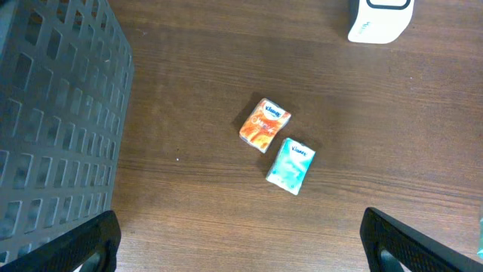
- Report fingertip-to-orange Kleenex tissue pack at (267, 120) range. (Unit: millimeters)
= 311
